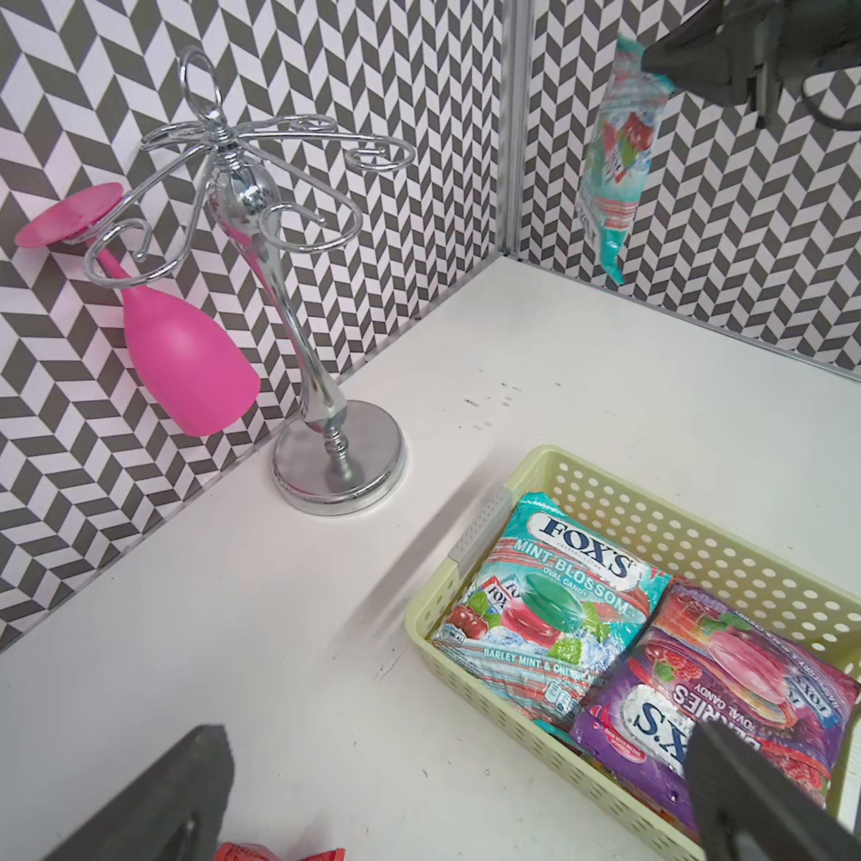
With respect to the gripper tips, the lateral displacement of the pale green basket at (802,608) is 281 mm right.
In the gripper's forward direction, the gap from the tips to the pale green basket at (802,608) measures 217 mm.
